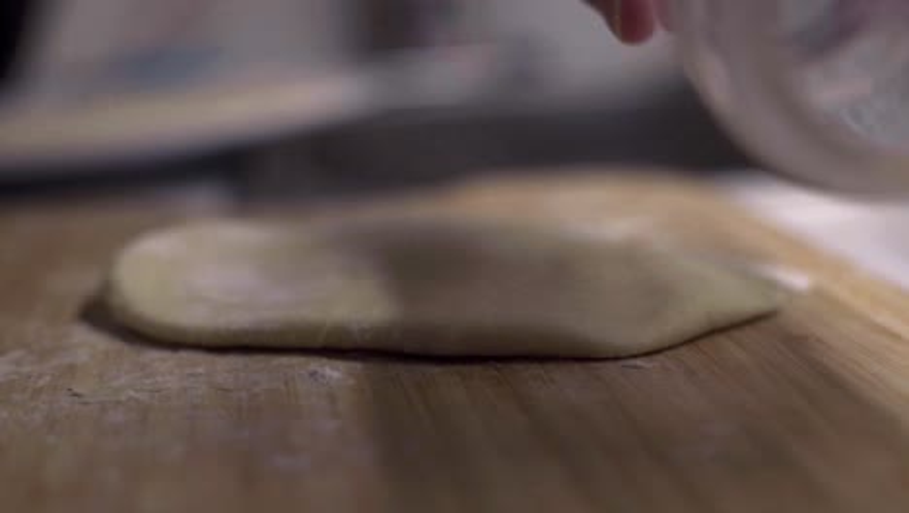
the tortilla dough located at (422, 288) distance to camera (metres): 0.39
est. length of the tortilla dough located at (422, 288) (metres): 0.15
